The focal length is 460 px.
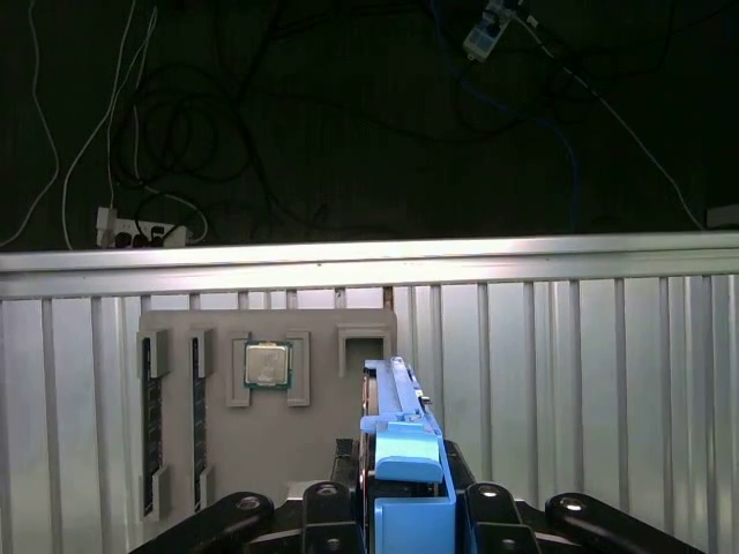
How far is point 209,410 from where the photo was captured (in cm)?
36.6

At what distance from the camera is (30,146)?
1183mm

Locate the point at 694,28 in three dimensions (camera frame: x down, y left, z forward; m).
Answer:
(-0.697, -0.888, 1.236)

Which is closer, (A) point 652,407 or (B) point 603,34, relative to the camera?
(A) point 652,407

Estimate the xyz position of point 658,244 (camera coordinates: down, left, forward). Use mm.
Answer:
(-34, -248, 388)

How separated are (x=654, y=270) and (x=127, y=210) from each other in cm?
120.6

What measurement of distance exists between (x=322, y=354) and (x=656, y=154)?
1.27 meters

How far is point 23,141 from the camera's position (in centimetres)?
118.2

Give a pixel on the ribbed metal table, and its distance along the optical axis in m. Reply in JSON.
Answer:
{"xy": [577, 382], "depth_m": 0.391}

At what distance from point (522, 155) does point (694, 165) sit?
1.597ft

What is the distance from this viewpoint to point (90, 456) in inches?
14.67

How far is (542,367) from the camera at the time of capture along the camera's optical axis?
1.277 ft

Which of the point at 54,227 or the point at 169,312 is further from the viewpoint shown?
the point at 54,227

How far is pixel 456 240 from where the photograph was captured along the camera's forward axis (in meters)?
0.38

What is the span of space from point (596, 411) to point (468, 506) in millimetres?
340

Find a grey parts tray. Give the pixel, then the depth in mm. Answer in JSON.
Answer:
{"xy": [336, 329], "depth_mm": 369}

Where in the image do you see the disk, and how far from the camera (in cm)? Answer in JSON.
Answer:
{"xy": [398, 398], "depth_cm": 17.4}

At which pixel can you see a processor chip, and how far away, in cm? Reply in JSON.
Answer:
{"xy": [268, 365], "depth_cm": 35.7}

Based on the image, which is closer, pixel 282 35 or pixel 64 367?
pixel 64 367

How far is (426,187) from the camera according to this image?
1220mm

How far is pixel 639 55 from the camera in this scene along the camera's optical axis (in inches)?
48.48
